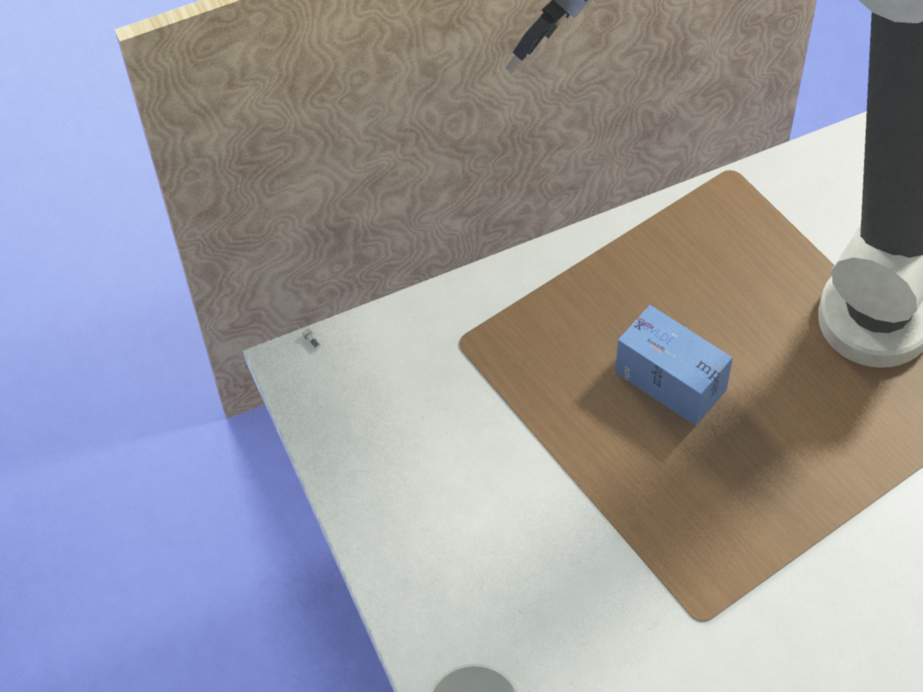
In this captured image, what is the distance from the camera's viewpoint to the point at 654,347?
6.937 feet

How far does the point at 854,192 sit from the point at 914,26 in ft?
1.925

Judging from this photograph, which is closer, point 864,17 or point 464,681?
point 464,681

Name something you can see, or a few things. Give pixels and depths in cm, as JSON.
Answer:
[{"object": "box", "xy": [673, 364], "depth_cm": 210.1}]

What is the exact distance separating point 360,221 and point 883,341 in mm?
805

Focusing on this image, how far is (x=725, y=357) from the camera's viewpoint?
2104 mm

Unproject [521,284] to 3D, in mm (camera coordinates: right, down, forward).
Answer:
(74, -76, 2259)

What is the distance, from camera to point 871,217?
2006mm

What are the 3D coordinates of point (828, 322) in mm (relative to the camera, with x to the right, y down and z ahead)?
(441, -28, 2175)

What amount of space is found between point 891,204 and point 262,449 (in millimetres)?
1215

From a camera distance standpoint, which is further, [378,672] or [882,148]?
[378,672]

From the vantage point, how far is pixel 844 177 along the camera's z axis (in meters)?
2.332

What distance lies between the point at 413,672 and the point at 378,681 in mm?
655

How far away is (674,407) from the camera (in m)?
2.145

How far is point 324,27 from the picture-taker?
2.242 meters

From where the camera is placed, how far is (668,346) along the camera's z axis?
211.4 centimetres

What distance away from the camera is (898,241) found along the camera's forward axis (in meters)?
2.011

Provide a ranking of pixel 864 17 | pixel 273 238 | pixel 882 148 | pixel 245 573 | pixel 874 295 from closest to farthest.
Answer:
pixel 882 148
pixel 874 295
pixel 273 238
pixel 245 573
pixel 864 17
